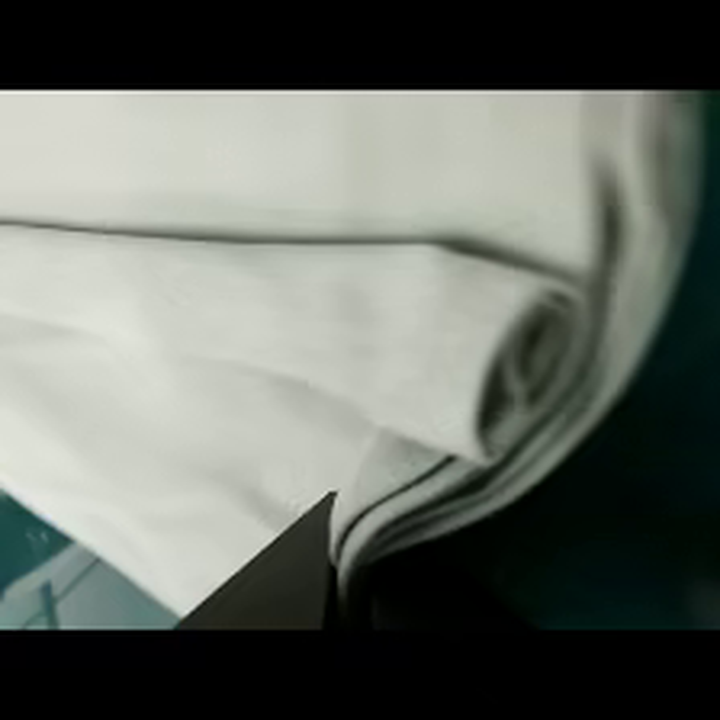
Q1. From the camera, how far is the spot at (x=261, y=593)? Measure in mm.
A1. 117 millimetres.

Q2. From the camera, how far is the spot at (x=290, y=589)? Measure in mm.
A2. 118 millimetres.

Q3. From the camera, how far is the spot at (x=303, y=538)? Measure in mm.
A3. 138 millimetres.

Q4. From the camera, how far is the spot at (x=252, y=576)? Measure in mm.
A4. 123 millimetres.

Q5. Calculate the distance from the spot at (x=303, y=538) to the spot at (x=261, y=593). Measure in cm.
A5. 2.3 centimetres.

